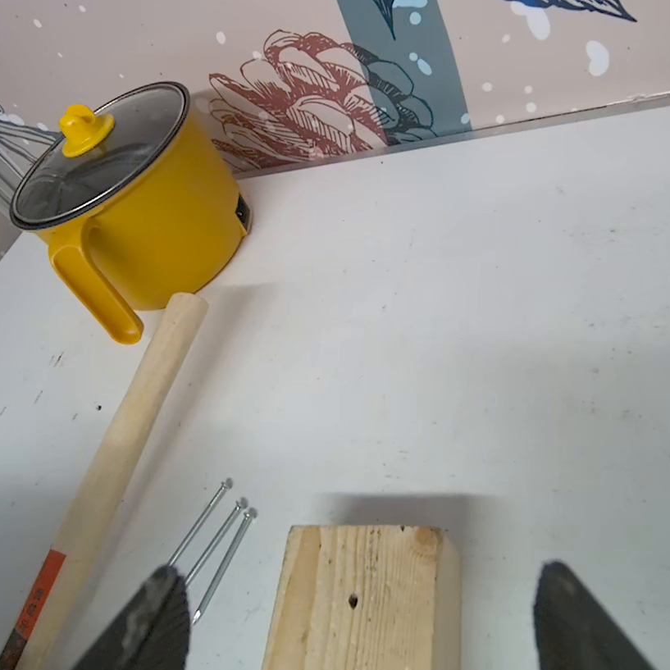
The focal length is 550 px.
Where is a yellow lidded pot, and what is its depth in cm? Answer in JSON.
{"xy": [138, 209], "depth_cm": 42.5}
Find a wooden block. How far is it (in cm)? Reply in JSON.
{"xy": [362, 651], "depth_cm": 23.2}
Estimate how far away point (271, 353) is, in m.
0.417
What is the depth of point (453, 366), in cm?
35.0
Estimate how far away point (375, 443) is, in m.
0.336
